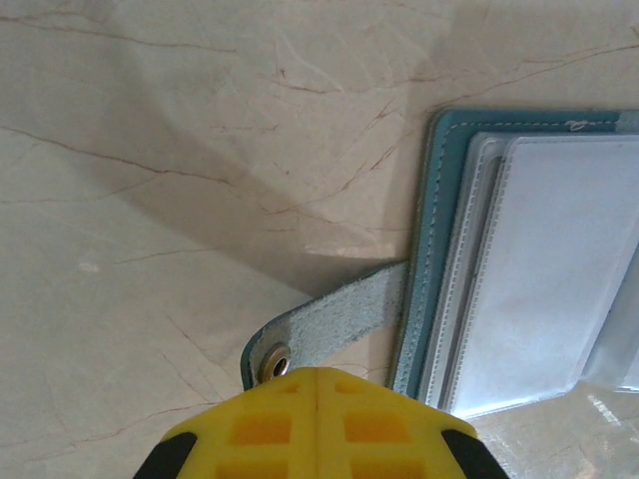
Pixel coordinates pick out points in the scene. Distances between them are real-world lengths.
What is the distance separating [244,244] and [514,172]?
0.069 meters

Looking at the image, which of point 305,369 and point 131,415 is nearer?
point 305,369

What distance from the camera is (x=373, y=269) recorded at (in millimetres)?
110

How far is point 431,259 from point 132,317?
0.079m

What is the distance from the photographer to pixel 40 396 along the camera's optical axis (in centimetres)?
9.8

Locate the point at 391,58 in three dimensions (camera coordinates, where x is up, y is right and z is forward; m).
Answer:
(0.041, 0.017, 0.087)

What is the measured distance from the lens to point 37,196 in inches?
3.09

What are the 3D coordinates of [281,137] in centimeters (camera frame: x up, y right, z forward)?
(2.3, -0.7, 8.7)

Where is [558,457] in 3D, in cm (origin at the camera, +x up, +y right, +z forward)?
(-10.6, 12.0, 19.0)

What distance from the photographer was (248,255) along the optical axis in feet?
0.319

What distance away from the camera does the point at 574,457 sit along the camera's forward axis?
19.5 cm

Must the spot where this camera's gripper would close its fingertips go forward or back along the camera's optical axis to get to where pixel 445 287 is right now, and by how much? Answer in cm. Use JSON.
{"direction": "forward", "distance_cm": 1.9}

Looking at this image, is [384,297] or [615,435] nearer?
[384,297]

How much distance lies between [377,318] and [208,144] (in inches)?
2.69

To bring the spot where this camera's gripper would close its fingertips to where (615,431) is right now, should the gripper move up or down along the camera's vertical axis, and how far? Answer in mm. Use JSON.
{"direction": "down", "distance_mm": 61}

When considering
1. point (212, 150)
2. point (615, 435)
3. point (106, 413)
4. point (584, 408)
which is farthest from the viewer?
point (615, 435)

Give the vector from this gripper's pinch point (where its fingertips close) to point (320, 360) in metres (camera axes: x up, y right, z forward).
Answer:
(0.000, 0.001, 0.022)

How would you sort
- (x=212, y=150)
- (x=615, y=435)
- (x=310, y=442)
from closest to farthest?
1. (x=310, y=442)
2. (x=212, y=150)
3. (x=615, y=435)

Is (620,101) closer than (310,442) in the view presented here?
No

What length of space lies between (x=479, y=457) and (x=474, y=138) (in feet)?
0.232

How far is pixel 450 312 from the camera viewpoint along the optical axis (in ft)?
0.377

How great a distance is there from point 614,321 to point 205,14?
6.06 inches

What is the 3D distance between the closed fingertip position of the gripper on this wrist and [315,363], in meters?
0.020

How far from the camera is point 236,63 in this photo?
0.078 meters

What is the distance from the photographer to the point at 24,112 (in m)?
0.072

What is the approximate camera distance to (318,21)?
79 mm

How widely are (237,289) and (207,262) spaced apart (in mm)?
11
